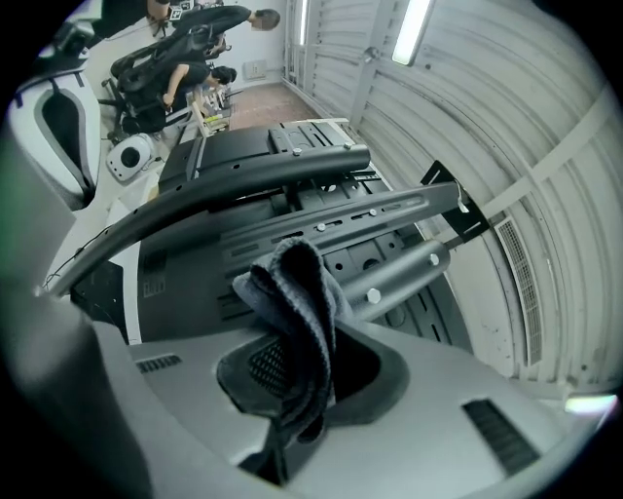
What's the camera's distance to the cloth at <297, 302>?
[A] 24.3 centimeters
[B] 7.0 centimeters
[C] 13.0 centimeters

[B] 7.0 centimeters

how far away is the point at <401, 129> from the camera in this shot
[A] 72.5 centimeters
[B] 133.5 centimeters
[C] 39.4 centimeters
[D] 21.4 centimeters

[B] 133.5 centimeters

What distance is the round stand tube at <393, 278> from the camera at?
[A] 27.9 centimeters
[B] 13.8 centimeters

[B] 13.8 centimeters

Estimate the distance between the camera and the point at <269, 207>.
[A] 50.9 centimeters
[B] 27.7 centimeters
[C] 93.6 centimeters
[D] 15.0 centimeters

[B] 27.7 centimeters

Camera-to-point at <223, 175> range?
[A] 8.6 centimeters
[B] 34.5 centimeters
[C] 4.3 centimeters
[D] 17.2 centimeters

[D] 17.2 centimeters

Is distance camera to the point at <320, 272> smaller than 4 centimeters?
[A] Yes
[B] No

[B] No

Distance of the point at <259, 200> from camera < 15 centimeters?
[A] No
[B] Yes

[A] No

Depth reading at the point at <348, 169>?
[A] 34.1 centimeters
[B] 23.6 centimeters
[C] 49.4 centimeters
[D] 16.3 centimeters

[B] 23.6 centimeters

